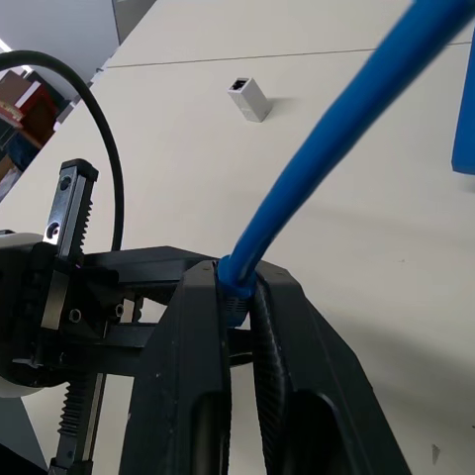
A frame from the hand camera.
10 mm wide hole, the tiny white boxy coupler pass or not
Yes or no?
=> No.
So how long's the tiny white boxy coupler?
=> About 40 mm, I think.
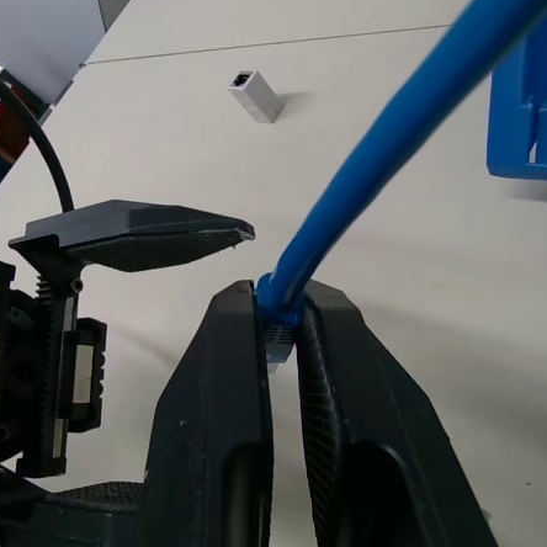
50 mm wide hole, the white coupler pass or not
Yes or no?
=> Yes.
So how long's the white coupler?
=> About 39 mm, I think.
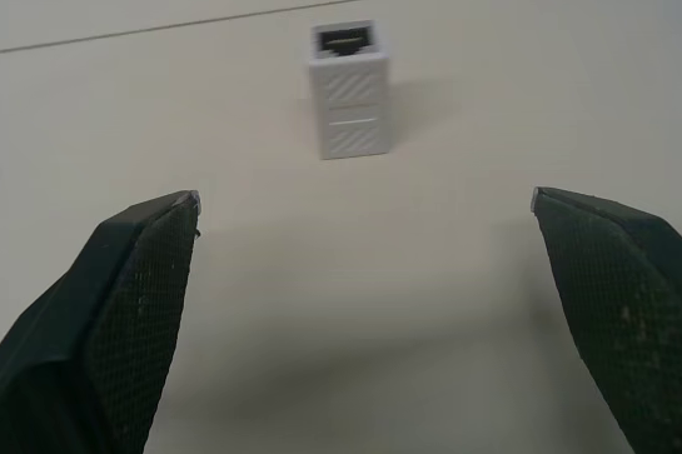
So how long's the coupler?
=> About 38 mm, I think.
